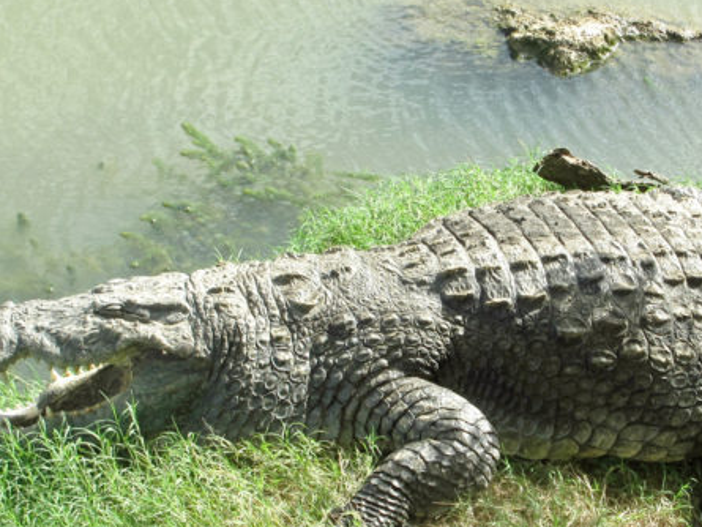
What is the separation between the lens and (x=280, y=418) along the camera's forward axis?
182 inches

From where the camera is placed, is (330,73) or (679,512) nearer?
(679,512)

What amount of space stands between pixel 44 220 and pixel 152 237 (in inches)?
26.7

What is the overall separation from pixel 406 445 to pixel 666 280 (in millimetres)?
1198

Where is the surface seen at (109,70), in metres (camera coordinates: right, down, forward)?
(-1.66, -1.34, 8.79)

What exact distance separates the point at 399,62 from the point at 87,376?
4771 mm

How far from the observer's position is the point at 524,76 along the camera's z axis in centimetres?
889

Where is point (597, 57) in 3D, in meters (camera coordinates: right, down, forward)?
(1.86, -1.56, 9.05)

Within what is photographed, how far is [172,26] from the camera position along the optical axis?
9.20 metres

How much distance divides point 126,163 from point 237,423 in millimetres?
3825

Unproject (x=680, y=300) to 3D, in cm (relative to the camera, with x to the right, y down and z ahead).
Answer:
(127, 14, 458)

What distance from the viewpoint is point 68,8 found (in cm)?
927

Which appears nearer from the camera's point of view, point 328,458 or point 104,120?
point 328,458

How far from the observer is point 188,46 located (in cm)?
905

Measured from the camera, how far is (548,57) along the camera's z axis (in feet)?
29.4

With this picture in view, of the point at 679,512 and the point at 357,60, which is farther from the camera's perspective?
the point at 357,60

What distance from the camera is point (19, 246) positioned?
7482 mm

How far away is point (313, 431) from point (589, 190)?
232 cm

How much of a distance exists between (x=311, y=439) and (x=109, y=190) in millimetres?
3708

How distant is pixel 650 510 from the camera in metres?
4.49

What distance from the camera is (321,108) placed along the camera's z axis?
8.56m
